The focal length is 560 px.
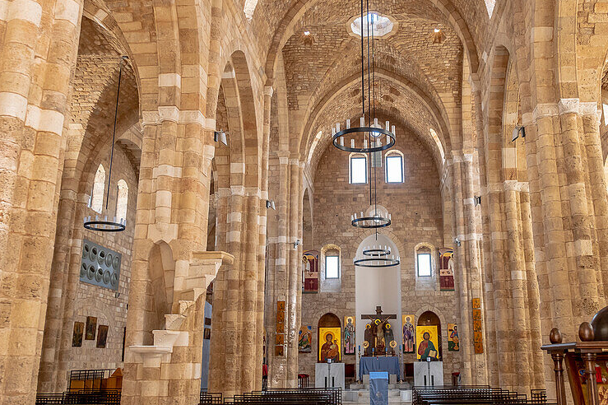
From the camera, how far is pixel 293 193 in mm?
23892

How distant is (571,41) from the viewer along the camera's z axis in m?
10.2

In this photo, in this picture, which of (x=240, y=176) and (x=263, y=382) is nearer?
(x=240, y=176)

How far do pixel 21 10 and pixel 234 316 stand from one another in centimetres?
1083

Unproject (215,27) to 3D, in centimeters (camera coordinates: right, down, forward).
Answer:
(-185, -368, 1210)

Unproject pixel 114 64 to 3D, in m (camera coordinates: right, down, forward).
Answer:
(-5.45, -4.01, 17.02)

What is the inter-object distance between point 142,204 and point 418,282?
69.8 feet

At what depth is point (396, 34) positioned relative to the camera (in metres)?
21.7

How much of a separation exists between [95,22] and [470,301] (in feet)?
51.4

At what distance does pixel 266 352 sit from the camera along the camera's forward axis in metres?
25.8

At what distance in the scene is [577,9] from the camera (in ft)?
33.6

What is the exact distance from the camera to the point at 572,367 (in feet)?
11.6

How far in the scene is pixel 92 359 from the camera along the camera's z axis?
21.3 m

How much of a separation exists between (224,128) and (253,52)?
244 cm

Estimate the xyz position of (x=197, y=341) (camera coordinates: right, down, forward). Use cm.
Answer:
(-197, 259, 1085)

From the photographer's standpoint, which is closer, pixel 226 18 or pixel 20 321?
pixel 20 321

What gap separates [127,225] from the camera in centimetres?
2475

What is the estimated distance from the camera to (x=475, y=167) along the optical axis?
2195 cm

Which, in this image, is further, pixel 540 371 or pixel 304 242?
pixel 304 242

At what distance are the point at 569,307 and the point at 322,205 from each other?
21965 millimetres

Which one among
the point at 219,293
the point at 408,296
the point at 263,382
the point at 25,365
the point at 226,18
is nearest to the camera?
the point at 25,365

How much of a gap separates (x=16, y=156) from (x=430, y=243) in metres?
26.0

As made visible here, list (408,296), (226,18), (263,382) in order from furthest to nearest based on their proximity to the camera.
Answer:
1. (408,296)
2. (263,382)
3. (226,18)
